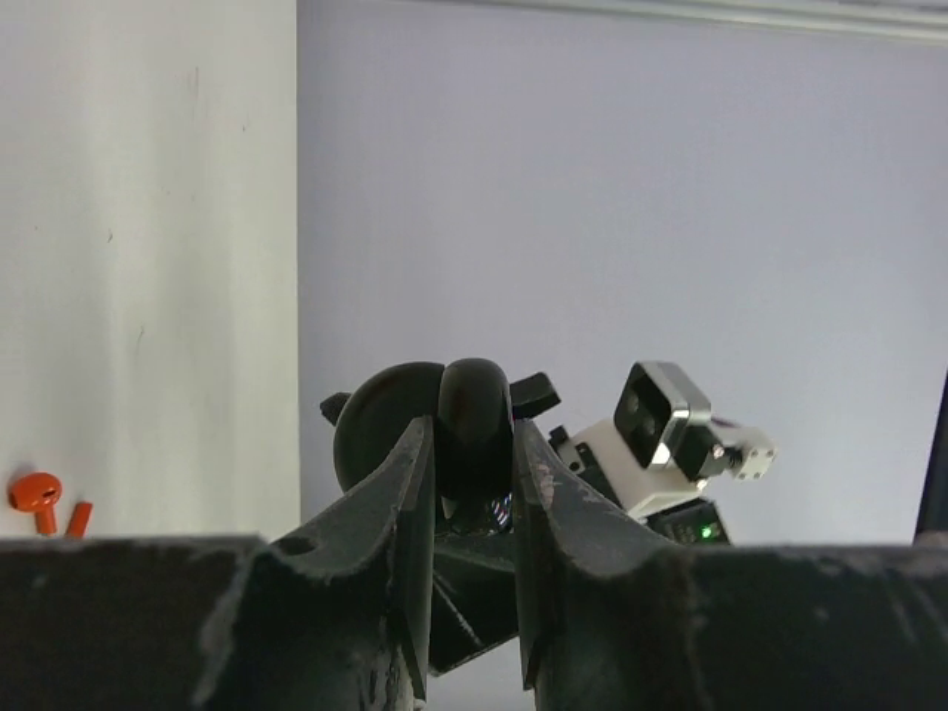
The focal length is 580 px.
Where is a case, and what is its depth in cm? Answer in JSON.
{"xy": [474, 408], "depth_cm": 14.1}
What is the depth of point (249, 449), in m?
0.511
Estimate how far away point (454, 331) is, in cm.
76.5
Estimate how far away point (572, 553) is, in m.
0.070
